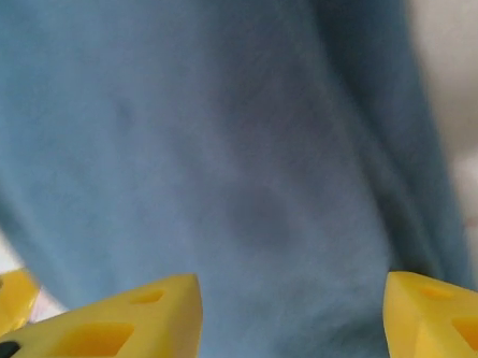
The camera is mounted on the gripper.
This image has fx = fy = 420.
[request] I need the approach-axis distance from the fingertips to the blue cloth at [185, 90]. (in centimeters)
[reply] 4.0
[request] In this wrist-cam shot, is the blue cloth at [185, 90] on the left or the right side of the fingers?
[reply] left
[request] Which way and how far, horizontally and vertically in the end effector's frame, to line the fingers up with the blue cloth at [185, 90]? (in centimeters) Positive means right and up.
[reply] (-2.9, 3.3)
